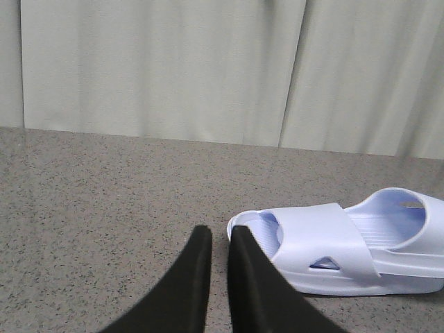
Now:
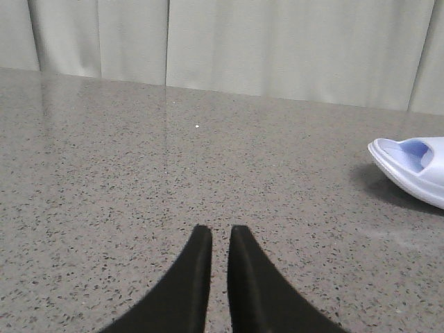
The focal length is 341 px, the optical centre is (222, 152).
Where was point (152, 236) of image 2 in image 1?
out of view
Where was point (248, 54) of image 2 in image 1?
[120, 94]
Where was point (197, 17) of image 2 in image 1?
[56, 54]
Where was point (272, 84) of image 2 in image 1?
[150, 124]
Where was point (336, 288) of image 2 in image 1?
out of view
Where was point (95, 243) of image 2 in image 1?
out of view
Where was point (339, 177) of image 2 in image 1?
hidden
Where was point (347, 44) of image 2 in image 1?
[221, 86]
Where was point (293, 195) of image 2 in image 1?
hidden
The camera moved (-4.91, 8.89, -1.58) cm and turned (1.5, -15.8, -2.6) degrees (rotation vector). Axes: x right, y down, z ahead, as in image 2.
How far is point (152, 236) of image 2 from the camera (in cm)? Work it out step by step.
In image 1: out of view, so can't triangulate
Depth by eye ~ 24.6 cm
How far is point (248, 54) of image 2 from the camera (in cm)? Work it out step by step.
In image 1: (120, 94)
Lens distortion: small
Corrected for the turn = (120, 94) rotated by (-1.5, 15.8, 2.6) degrees = (219, 103)
Disparity in y = 103 - 54 = 49 px
Pixels from centre = 103 - 152 = -49 px
Depth = (focal length * move down - pixels from centre * move ahead) / disparity = (341 * 8.89 - (-49) * (-1.58)) / 49 = (3031.49 - 77.42) / 49 = 2954.07 / 49 = 60.3 cm
